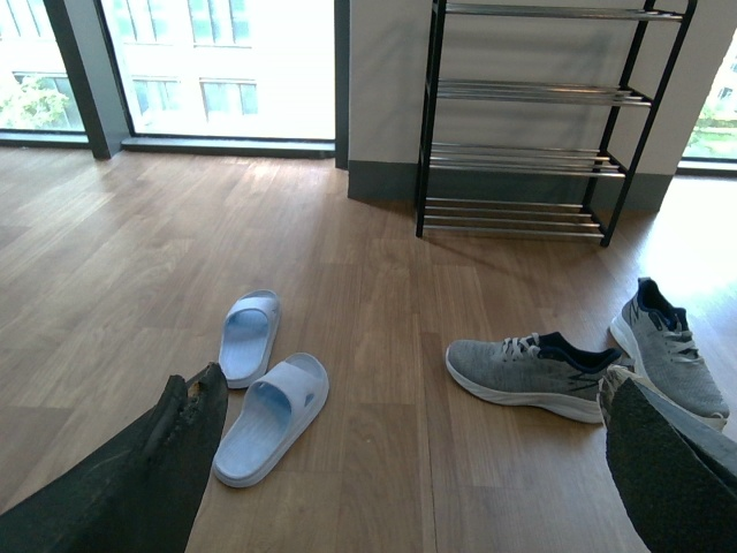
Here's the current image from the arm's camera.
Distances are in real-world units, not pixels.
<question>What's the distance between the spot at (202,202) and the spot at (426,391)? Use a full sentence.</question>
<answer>The spot at (202,202) and the spot at (426,391) are 966 millimeters apart.</answer>
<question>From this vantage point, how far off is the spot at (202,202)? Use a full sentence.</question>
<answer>The distance between the lens and the spot at (202,202) is 1375 millimeters.</answer>
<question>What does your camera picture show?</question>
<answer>It shows a pair of light slides and a pair of grey sneakers lying on the floor in front of an empty metal rack.</answer>
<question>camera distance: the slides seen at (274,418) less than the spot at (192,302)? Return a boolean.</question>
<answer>true</answer>
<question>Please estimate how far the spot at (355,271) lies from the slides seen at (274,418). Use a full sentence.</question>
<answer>Measured point to point, the spot at (355,271) and the slides seen at (274,418) are 440 millimeters apart.</answer>
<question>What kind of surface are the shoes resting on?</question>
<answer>They are on a brown wood-look floor.</answer>
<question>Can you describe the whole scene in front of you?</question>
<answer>A pair of pale blue slides and a pair of grey lace-up sneakers lie on a wood-look floor, between the dark fingers of my gripper. Behind them, an empty shoe rack with a black frame and metal bars stands against a wall, with large windows on either side.</answer>
